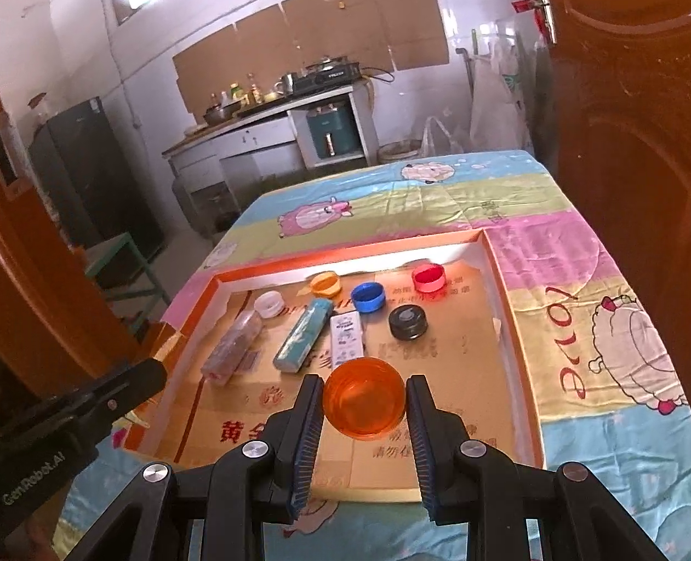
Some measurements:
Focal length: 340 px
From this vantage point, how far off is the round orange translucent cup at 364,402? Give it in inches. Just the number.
4.5

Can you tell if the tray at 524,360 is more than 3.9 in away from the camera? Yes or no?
Yes.

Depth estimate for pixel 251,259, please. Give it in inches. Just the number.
17.8

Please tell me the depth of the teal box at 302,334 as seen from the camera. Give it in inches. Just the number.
10.8

